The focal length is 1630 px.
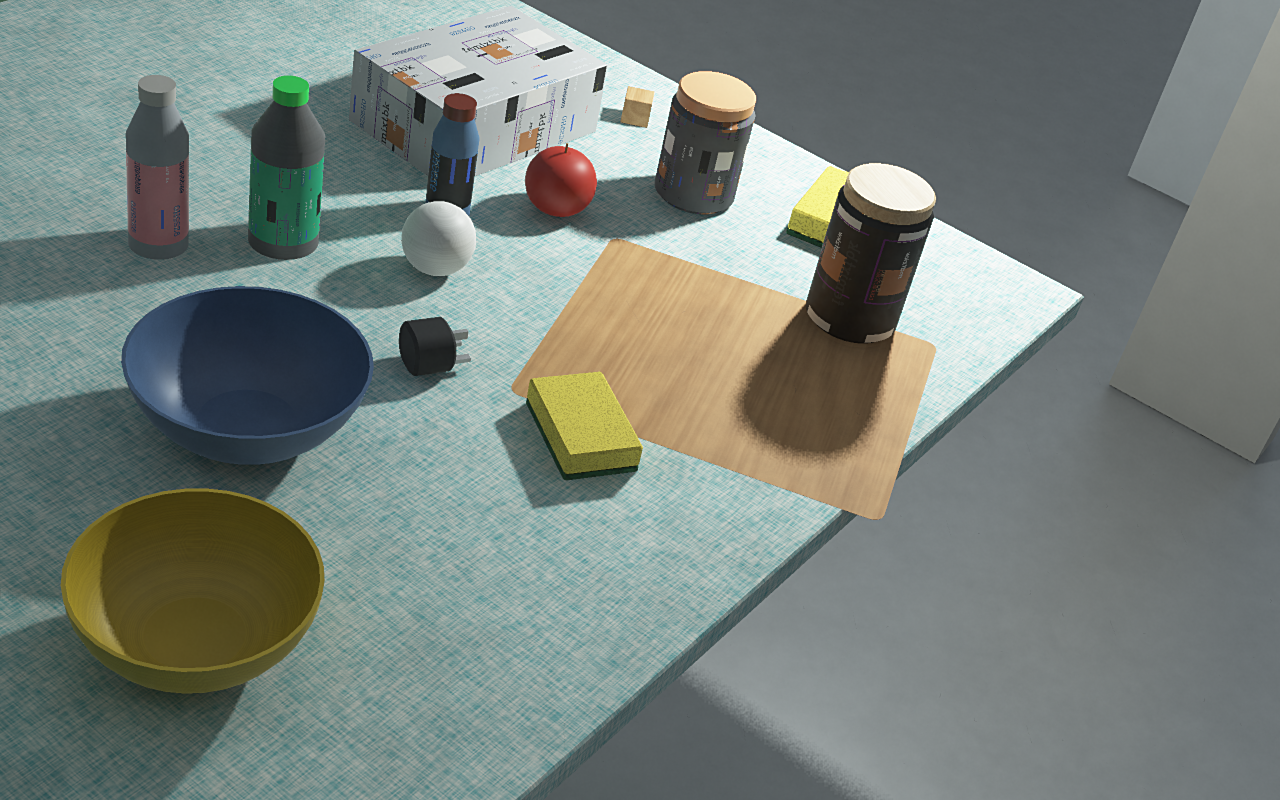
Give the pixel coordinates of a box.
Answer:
(487, 65)

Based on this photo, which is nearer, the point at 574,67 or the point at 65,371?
the point at 65,371

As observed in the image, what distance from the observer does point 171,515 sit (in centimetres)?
112.1

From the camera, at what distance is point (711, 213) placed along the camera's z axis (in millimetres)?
1634

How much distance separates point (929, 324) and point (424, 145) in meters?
0.52

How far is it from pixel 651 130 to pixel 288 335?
0.58 meters

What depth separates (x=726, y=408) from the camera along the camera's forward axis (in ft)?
4.57

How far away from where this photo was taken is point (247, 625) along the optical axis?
1107 mm

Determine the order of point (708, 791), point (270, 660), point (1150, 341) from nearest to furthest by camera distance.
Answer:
point (270, 660) < point (708, 791) < point (1150, 341)

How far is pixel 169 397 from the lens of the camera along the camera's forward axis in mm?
1257

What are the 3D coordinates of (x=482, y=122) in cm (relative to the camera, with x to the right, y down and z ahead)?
(-15.2, -26.9, 157.4)

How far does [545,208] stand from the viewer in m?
1.56

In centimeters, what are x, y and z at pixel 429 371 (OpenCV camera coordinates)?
(-17.4, -2.4, 134.4)

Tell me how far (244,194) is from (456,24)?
31.4 centimetres

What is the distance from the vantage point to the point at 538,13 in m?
1.92

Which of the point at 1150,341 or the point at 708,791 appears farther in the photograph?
the point at 1150,341

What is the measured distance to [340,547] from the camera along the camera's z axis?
1185 millimetres

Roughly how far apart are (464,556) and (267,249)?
401 mm

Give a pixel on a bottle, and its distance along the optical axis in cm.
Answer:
(286,174), 139.3 cm
